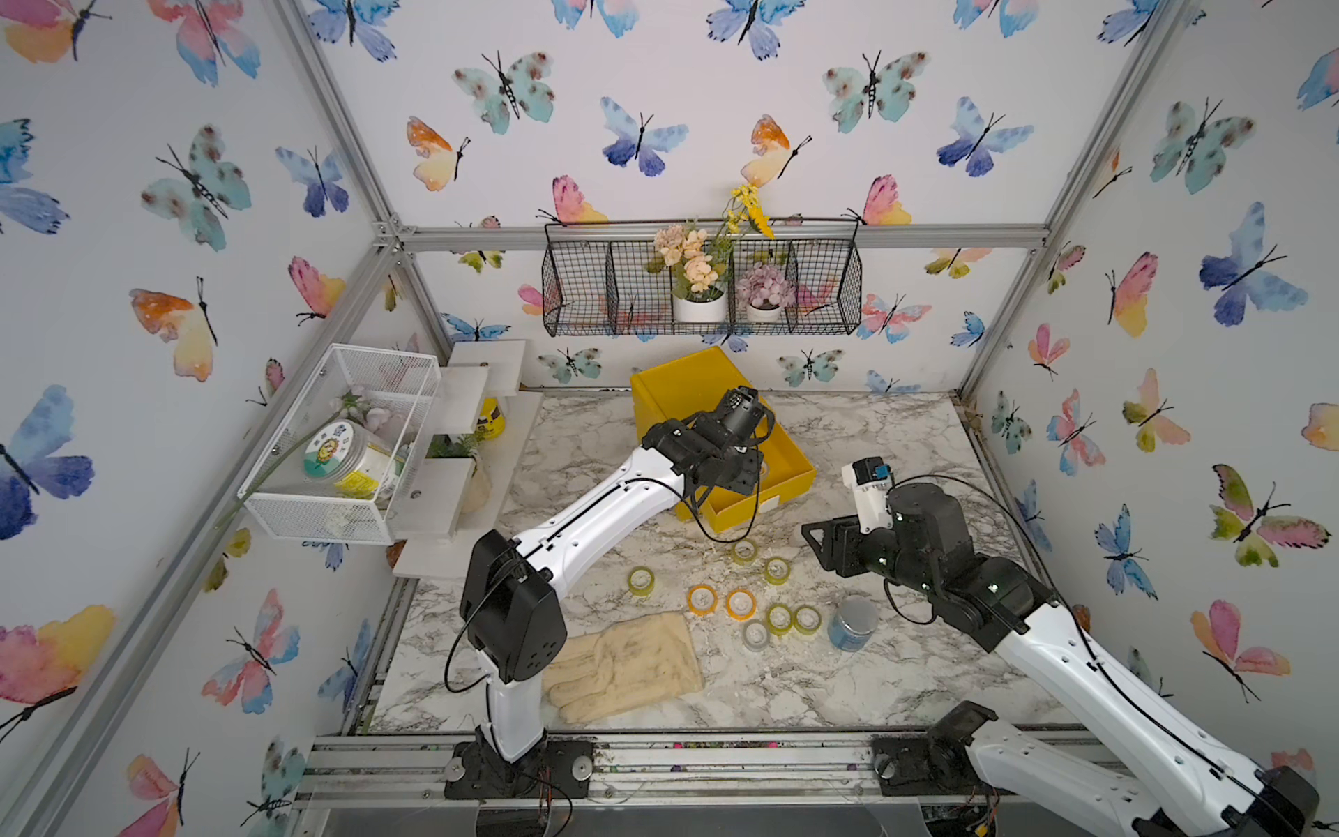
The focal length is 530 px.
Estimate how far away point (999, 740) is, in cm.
62.2
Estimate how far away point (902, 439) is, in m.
1.156
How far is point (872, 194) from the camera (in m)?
0.926
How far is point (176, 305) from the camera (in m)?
0.599
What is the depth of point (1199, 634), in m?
0.690
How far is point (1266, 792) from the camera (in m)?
0.391
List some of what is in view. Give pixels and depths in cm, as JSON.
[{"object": "yellow artificial flower stem", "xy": [744, 204], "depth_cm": 83.3}, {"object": "blue tin can", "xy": [853, 622], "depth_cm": 81.2}, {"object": "purple flowers small pot", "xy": [763, 290], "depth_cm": 88.9}, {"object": "small green plant", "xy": [441, 445], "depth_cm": 98.8}, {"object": "yellow toy figure", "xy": [494, 423], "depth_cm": 110.1}, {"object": "aluminium base rail", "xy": [381, 768], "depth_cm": 76.6}]
